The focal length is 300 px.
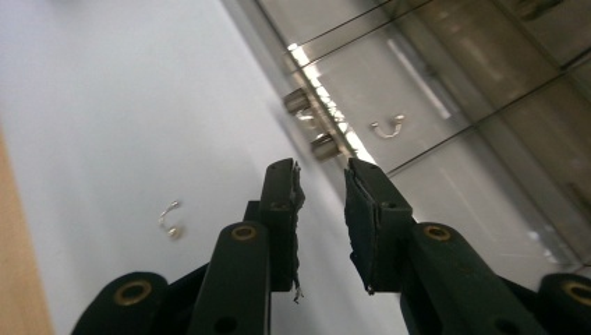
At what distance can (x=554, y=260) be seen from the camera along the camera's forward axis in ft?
0.429

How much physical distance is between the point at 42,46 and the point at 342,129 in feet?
0.566

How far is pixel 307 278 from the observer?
13.3 centimetres

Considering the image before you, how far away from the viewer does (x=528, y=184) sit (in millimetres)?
139

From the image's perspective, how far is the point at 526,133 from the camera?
0.477ft

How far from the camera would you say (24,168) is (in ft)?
0.492

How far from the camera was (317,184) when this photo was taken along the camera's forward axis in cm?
14.3

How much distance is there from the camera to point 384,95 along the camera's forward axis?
0.154 m

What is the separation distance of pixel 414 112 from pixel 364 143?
30 mm

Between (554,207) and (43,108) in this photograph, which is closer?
(554,207)

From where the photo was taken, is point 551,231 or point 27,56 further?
point 27,56

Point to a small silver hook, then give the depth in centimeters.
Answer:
[388,127], 15.0 centimeters

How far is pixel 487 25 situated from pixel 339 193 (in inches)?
4.83

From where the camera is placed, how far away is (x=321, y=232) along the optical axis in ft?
0.451

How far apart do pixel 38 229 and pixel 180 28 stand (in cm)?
12.5

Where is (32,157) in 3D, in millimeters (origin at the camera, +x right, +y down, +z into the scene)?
(-132, -6, 151)

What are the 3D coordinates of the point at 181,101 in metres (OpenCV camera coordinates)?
(-0.058, -0.035, 0.157)
